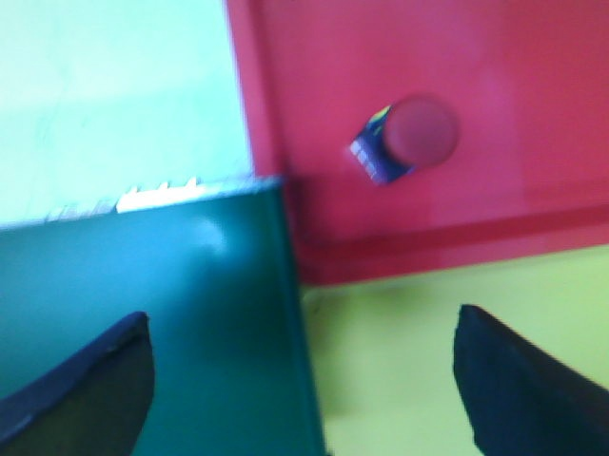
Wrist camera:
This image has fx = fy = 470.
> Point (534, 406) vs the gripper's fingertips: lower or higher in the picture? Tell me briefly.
In the picture, point (534, 406) appears lower than the gripper's fingertips.
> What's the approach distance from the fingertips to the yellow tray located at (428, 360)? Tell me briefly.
Estimated 0.165 metres.
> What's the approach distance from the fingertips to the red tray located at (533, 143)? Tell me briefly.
Estimated 0.225 metres.
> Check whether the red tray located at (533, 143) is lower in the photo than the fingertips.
No.
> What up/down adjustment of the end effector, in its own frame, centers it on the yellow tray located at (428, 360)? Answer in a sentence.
Go 0.130 metres down.
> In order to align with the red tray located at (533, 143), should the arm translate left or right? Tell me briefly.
Looks like right.
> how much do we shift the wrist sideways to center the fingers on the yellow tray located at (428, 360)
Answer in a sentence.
It comes to 0.081 metres to the right.
